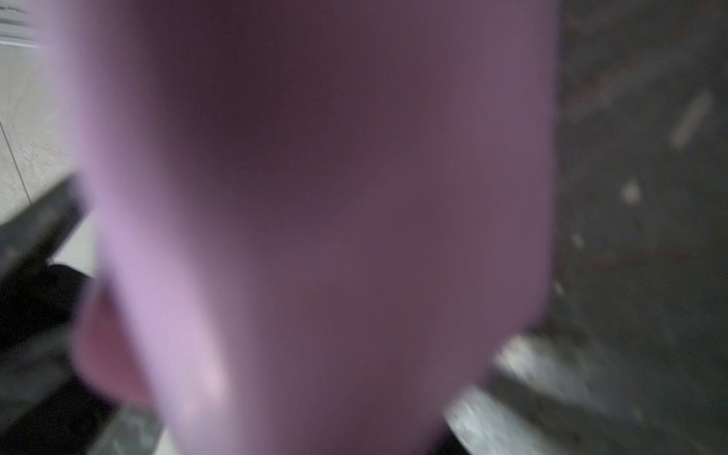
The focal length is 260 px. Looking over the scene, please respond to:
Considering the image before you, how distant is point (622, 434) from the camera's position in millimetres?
62

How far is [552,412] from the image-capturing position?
0.073 meters

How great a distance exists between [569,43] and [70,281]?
0.200m

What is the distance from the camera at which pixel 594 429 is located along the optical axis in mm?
66

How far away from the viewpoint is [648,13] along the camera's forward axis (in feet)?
0.146

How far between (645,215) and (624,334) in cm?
2.6

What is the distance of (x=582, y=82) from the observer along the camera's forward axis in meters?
0.052

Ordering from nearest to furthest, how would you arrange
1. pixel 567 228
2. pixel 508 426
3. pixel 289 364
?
pixel 289 364
pixel 567 228
pixel 508 426

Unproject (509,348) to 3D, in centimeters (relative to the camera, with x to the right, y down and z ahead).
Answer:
(4.9, 3.4, 7.7)

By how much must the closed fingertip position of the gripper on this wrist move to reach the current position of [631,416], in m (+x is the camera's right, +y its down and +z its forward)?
(0.068, -0.009, -0.034)

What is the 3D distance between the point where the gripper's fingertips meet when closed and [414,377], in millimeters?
53

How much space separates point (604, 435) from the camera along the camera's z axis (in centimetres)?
6.5

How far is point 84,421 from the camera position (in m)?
0.094

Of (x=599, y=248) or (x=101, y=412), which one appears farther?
(x=101, y=412)

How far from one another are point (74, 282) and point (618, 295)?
8.00 inches

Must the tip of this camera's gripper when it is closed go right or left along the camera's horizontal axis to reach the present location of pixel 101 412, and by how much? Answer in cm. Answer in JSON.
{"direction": "left", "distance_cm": 9.5}

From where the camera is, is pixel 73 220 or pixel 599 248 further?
pixel 73 220

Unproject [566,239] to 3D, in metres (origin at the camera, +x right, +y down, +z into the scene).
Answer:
(0.052, 0.002, 0.061)

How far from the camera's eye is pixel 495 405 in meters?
0.086

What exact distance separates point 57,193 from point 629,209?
0.145 m

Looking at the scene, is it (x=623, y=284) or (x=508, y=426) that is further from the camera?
(x=508, y=426)

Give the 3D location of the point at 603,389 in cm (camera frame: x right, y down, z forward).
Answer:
(6.3, 3.7, 6.3)

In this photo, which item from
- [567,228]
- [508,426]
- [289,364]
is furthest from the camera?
[508,426]

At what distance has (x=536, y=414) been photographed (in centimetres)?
7.6
